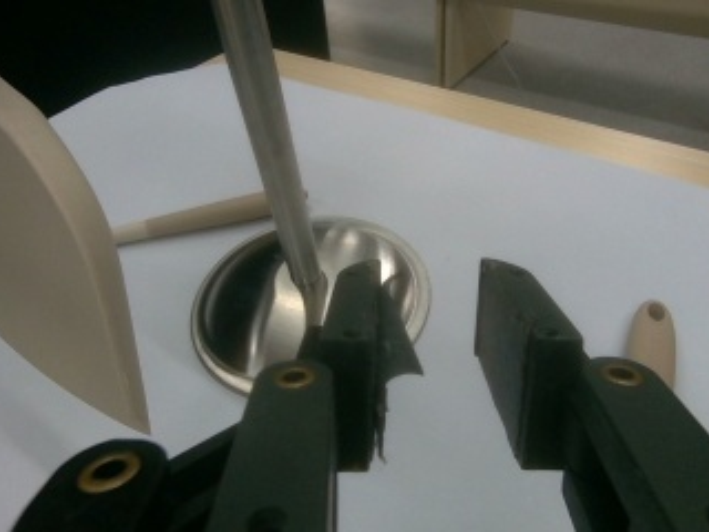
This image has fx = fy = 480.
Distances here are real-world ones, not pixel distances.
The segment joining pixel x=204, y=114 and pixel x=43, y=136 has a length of 394 mm.
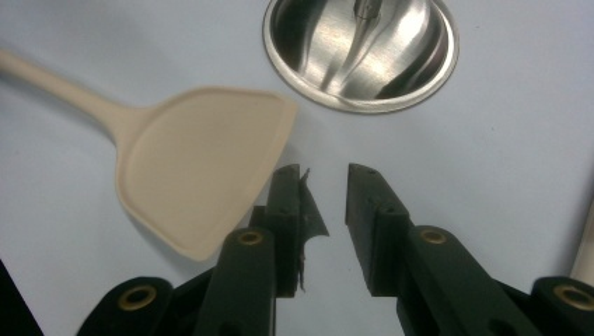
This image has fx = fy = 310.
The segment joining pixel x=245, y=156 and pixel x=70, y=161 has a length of 114 mm.
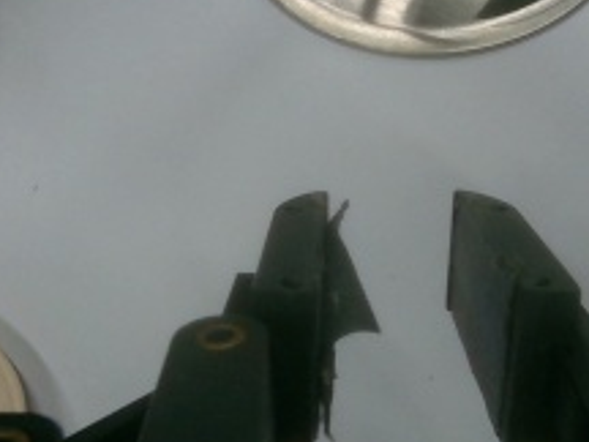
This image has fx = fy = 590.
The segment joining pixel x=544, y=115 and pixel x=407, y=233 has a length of 58 mm.
